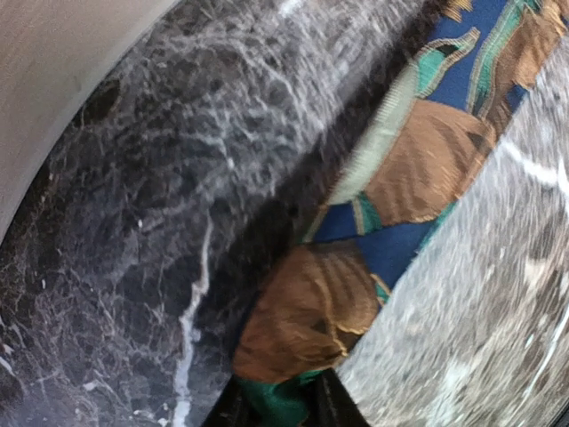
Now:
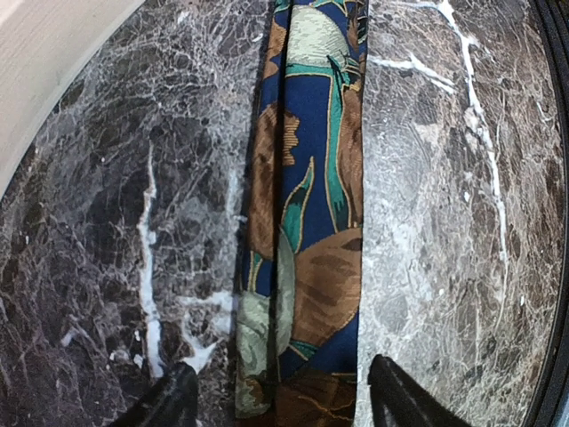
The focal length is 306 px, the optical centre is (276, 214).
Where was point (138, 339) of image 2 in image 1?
[165, 409]
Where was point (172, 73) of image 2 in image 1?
[258, 111]
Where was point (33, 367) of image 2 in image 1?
[52, 392]
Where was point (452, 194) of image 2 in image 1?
[518, 340]
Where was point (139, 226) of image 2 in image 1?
[182, 319]
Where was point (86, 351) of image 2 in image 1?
[110, 401]
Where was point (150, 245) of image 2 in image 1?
[193, 342]
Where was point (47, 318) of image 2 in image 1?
[69, 363]
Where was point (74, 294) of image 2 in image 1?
[99, 355]
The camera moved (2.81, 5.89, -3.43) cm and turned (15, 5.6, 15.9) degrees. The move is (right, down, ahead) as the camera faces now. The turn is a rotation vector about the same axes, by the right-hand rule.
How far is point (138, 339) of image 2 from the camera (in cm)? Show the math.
In image 1: (165, 409)
Lens distortion: too large to triangulate
Depth by eye ≈ 10.3 cm
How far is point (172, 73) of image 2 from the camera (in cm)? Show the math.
In image 1: (258, 111)
Lens distortion: too large to triangulate
Depth by eye ≈ 11.9 cm
